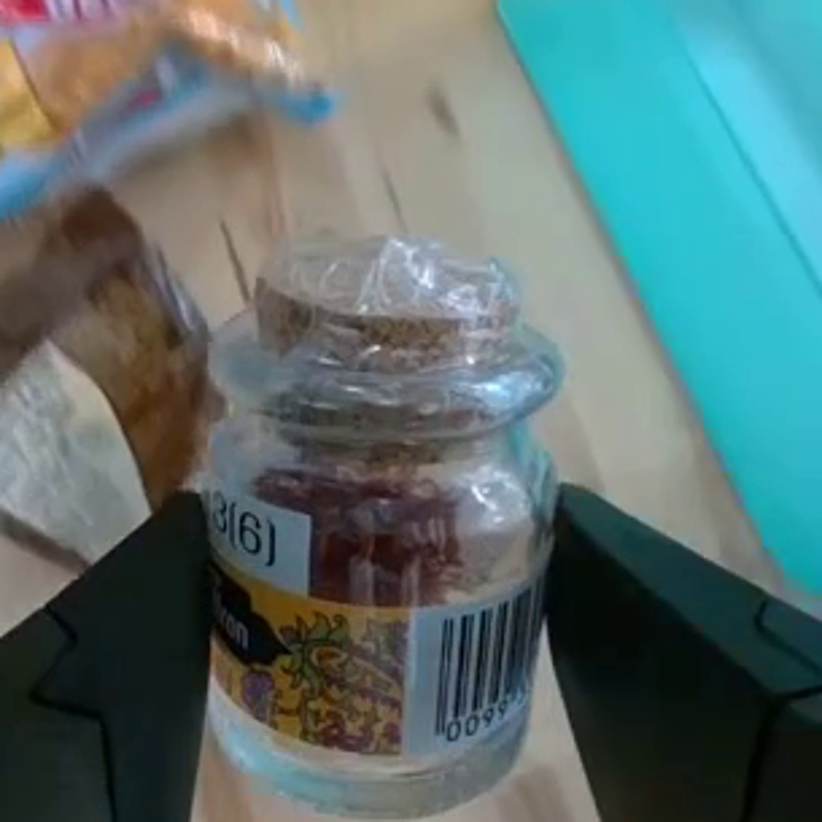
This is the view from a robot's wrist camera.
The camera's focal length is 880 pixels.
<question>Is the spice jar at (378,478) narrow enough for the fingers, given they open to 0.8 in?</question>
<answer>No.</answer>
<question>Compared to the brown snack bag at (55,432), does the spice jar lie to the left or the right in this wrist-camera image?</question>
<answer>Right.</answer>
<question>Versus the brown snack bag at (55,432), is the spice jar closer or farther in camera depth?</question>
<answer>Closer.</answer>
